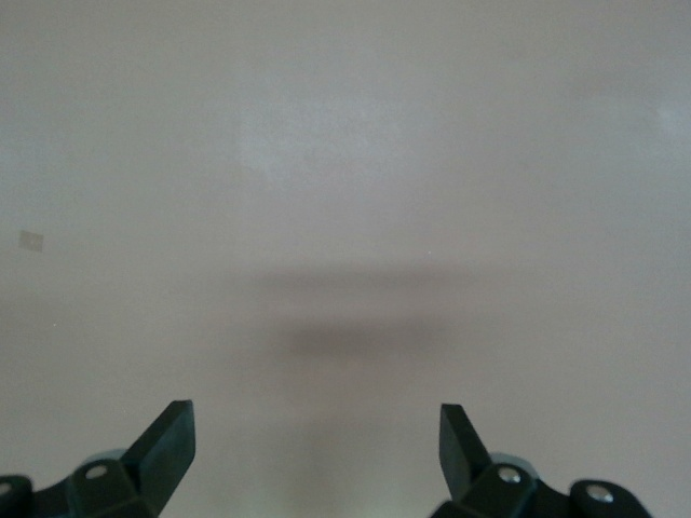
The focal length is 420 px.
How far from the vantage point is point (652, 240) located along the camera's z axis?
569mm

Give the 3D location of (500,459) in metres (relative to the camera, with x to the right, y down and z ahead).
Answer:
(0.222, 0.289, 0.604)

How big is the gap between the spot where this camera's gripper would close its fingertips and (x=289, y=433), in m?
0.475

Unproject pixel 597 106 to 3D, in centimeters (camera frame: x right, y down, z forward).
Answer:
(32.7, -20.2, 54.2)

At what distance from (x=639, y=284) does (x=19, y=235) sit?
0.843 m

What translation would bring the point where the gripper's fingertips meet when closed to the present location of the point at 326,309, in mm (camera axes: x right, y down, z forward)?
(-19, 6, 406)

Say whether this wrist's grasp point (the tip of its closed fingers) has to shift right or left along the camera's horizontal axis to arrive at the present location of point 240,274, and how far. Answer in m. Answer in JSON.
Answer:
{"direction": "left", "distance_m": 0.134}

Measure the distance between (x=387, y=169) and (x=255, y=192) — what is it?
0.573 ft

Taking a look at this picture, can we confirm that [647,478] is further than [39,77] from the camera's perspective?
Yes

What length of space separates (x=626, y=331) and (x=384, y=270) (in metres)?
0.356

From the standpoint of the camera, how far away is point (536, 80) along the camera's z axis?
535mm

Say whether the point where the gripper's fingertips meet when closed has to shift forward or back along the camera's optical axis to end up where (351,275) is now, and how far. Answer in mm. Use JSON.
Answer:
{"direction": "forward", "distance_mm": 401}

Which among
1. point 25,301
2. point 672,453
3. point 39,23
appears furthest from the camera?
point 672,453

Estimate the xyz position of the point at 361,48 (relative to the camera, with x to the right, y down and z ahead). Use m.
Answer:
(0.016, -0.269, 0.524)

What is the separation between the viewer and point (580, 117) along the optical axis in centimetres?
54.3

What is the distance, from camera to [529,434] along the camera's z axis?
0.602m

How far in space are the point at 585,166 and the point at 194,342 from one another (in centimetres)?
57.9

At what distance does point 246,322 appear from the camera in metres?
0.570

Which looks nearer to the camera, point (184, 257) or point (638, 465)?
point (184, 257)

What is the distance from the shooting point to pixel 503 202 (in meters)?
0.557

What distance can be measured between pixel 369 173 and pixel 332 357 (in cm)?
25.6

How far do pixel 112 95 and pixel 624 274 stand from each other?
0.721m

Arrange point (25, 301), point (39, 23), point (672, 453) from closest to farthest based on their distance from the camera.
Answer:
point (39, 23) → point (25, 301) → point (672, 453)

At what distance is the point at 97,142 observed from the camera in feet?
1.747

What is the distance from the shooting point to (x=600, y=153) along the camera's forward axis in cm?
55.1

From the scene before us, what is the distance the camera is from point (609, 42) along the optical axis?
0.531 meters
